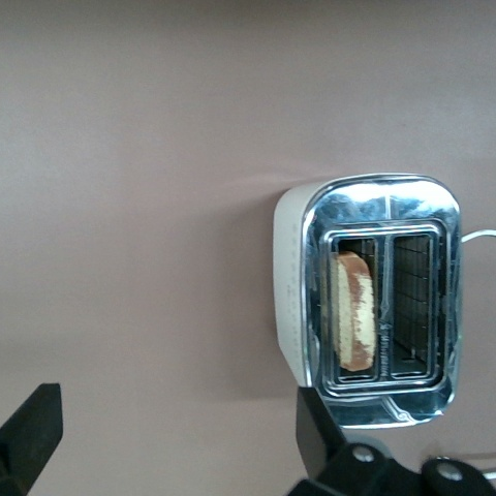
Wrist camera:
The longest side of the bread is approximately 109 millimetres.
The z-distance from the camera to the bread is 346 millimetres.
